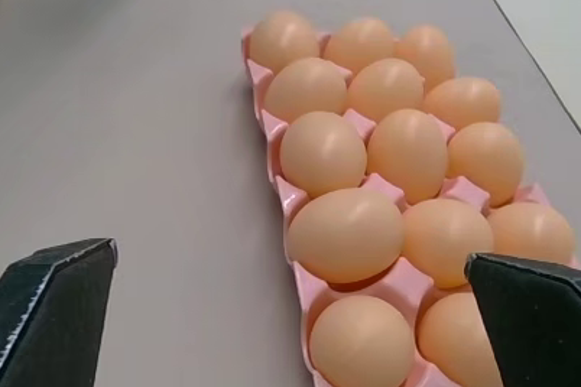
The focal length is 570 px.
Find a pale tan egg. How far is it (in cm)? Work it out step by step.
Location: (360, 342)
Edges: (326, 309), (400, 383)
Apparent size = sqrt((400 - 326)**2 + (383 - 309)**2) = 105 px
True size ~ 3.8 cm
Depth = focal length * true size / apparent size = 570 * 3.8 / 105 = 20.6 cm
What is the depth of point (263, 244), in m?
0.277
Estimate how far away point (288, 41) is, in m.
0.330
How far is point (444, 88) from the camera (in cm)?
31.4
